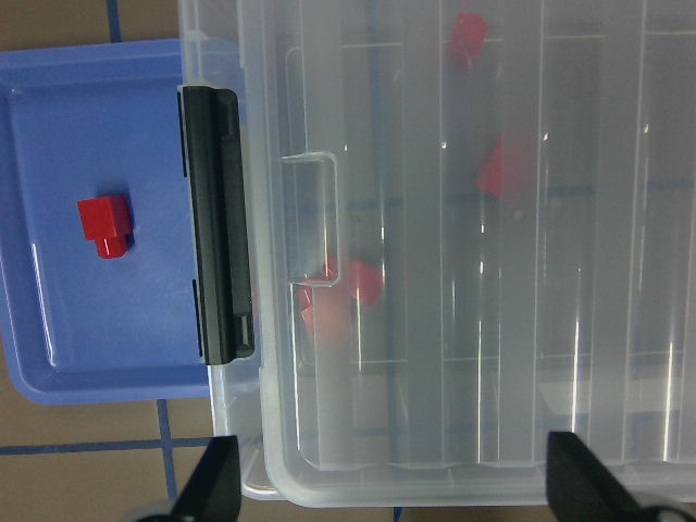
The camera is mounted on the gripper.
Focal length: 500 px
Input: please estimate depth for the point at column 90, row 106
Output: 47.8 cm
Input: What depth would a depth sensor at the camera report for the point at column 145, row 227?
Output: 49.6 cm
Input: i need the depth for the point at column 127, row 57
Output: 45.0 cm
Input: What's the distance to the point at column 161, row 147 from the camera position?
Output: 48.4 cm
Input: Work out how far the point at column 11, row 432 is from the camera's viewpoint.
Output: 53.1 cm
